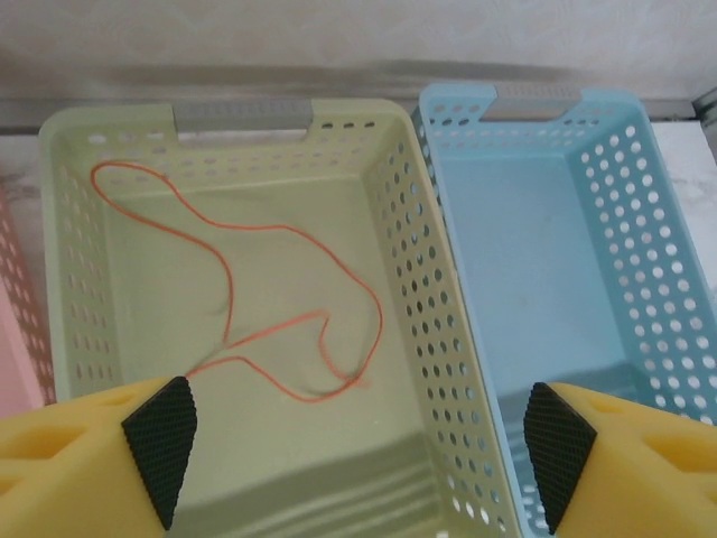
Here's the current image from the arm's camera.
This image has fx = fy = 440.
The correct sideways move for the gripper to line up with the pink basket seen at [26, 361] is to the left.
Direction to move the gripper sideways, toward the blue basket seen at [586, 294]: right.
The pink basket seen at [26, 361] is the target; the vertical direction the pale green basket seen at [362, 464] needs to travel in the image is up.
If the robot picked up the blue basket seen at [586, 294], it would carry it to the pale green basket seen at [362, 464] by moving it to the left in the frame.
